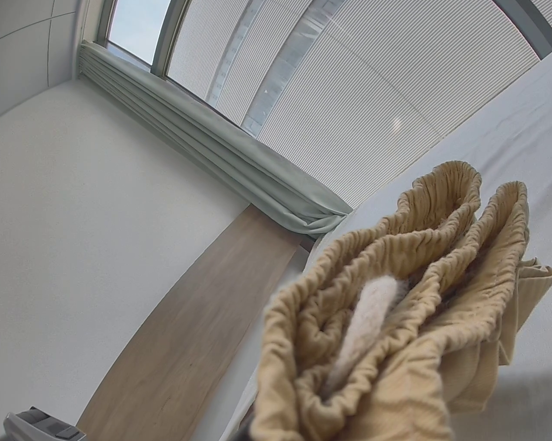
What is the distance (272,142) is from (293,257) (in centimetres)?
68.9

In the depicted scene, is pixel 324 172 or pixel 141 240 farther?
pixel 324 172

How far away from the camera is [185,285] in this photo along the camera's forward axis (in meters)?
0.97

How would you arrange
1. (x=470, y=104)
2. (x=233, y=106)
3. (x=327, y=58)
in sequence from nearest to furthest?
1. (x=470, y=104)
2. (x=327, y=58)
3. (x=233, y=106)

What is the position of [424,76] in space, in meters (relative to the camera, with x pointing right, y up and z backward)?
(0.607, 0.664, -0.775)

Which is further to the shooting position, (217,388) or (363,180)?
(363,180)

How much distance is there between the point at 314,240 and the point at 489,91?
1.23 m

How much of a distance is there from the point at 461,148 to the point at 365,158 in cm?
54.6

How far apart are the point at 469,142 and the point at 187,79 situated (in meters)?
1.59

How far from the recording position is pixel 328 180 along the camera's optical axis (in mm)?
1268

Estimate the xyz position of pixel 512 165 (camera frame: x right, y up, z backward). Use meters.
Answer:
(0.485, 0.146, -0.313)

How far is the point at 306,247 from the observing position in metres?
1.41

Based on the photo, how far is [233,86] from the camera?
1.25 m

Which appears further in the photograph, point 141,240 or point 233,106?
point 233,106

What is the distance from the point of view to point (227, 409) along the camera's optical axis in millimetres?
708

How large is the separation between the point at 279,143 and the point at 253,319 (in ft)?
3.14

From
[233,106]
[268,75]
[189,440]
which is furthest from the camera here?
[233,106]

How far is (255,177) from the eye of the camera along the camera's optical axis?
50.86 inches

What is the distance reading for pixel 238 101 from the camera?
1282 mm

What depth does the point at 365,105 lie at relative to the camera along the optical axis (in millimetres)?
974

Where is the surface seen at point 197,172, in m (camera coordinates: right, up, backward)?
(-0.511, 0.313, -1.456)

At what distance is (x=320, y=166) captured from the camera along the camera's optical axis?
4.088 ft

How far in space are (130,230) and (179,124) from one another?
0.68 meters
